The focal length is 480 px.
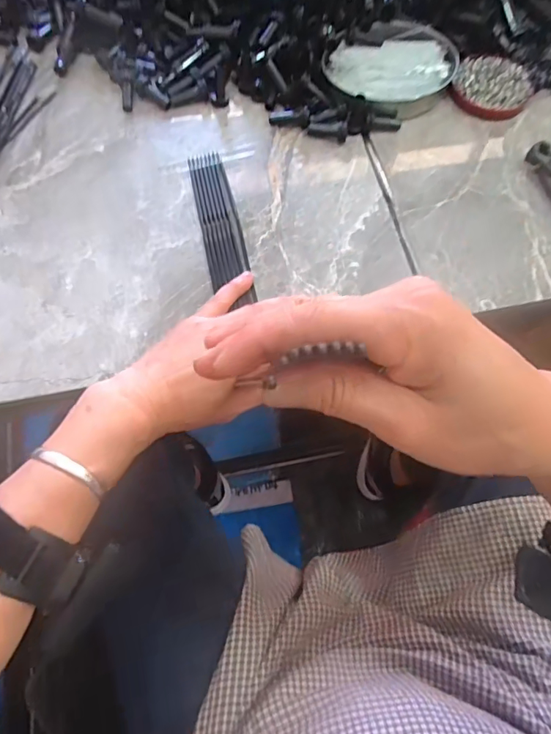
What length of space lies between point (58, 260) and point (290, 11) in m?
0.331

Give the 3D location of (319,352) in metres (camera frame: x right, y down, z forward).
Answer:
(0.016, -0.005, 0.173)

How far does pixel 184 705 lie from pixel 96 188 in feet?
1.552

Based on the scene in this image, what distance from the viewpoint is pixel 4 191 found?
43.2 cm

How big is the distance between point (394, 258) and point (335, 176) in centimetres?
10.2

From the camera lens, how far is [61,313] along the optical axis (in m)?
0.388

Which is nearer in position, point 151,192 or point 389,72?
point 151,192

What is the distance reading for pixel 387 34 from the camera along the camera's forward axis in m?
0.493

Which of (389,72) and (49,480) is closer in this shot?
(49,480)

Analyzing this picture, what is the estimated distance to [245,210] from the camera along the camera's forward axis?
17.11 inches

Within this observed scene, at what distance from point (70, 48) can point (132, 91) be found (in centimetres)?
8.5

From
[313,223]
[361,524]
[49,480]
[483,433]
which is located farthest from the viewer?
[361,524]

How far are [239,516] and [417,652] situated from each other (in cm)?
65.0

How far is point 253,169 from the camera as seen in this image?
453 millimetres

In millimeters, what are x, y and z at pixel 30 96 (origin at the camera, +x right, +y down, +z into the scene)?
(-241, -267, 474)

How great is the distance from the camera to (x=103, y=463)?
0.302 metres

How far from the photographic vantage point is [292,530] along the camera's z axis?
1056 millimetres

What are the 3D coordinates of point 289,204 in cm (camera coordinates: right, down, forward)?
(1.2, -14.9, 44.0)

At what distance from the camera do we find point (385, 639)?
1.485 feet

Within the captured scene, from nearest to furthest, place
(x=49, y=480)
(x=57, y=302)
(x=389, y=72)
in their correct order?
1. (x=49, y=480)
2. (x=57, y=302)
3. (x=389, y=72)

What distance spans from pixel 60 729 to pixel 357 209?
0.957 meters

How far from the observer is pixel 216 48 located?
475 mm

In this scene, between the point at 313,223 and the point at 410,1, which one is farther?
the point at 410,1
